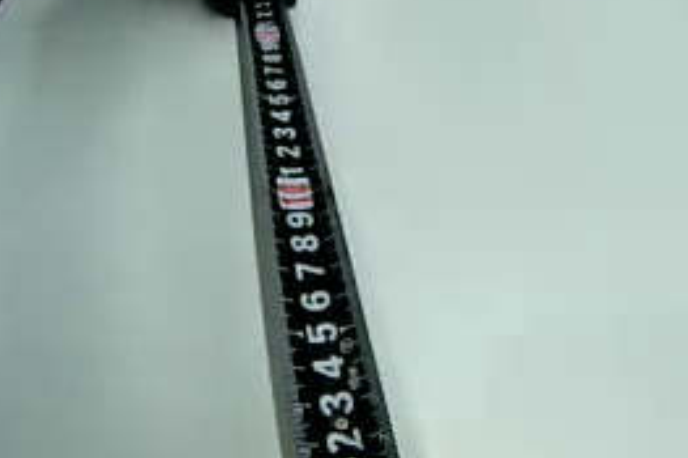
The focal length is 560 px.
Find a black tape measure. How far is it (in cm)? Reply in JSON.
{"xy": [330, 396], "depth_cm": 13.1}
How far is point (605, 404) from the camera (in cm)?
13.3
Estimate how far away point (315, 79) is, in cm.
22.2
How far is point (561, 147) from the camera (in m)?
0.193
